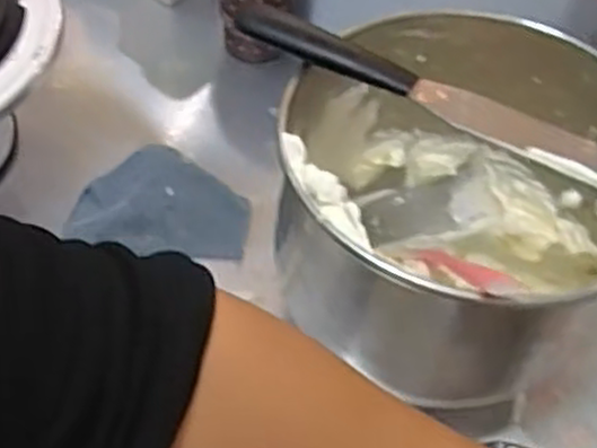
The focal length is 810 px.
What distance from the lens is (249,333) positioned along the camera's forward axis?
321 mm

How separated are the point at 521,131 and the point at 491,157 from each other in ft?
0.463

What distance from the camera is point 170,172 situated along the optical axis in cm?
71.2

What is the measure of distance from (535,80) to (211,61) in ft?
1.266

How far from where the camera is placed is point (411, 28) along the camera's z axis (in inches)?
22.36

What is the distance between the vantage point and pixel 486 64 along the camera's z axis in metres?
0.590

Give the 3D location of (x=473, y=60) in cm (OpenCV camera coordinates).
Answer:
(11.7, -11.3, 58.8)

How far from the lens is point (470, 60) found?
58.9cm

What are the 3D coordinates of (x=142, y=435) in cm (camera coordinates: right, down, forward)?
(-5.7, 7.7, 28.8)

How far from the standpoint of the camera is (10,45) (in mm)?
611

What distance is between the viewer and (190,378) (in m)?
0.300

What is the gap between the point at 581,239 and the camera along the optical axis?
615mm

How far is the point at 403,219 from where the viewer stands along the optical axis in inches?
26.64

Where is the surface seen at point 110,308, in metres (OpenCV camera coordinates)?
(-0.067, 0.030, 0.278)

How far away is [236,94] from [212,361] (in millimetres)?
579

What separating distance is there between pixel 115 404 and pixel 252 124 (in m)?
0.585
